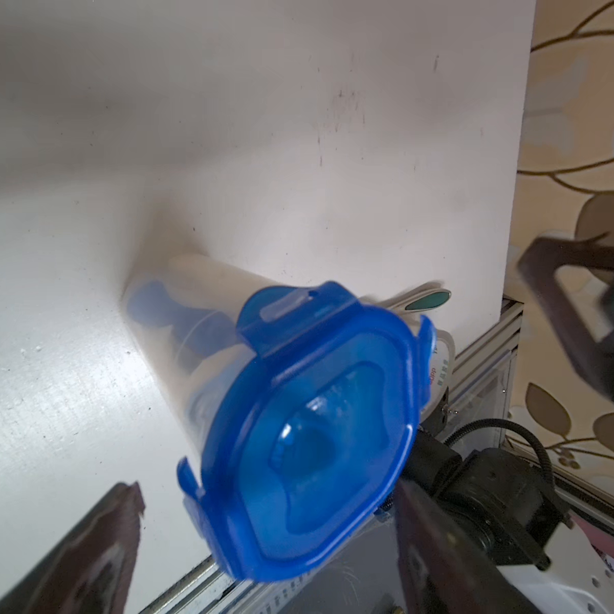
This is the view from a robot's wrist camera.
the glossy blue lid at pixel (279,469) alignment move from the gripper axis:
0.004 m right, then 0.009 m up
